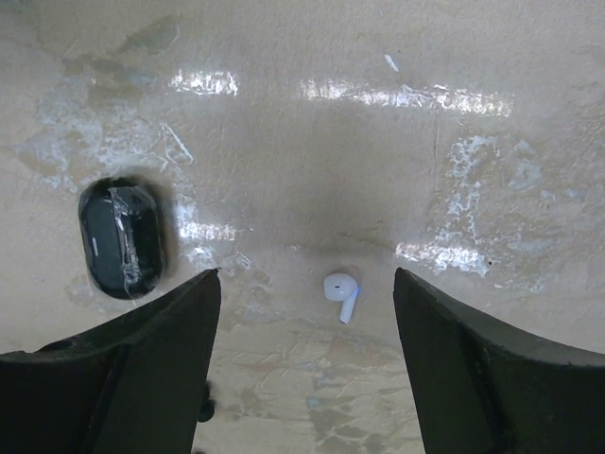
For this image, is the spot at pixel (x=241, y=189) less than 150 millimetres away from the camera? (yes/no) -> No
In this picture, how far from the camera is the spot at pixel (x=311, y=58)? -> 180 millimetres
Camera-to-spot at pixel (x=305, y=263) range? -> 209 millimetres
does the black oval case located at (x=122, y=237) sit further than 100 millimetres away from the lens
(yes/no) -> Yes
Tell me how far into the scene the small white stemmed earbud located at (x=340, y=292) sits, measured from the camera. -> 206 millimetres
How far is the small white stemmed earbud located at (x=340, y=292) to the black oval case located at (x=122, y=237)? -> 117 millimetres
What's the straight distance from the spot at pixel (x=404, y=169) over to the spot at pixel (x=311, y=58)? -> 72 millimetres
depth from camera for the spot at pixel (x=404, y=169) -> 191 millimetres
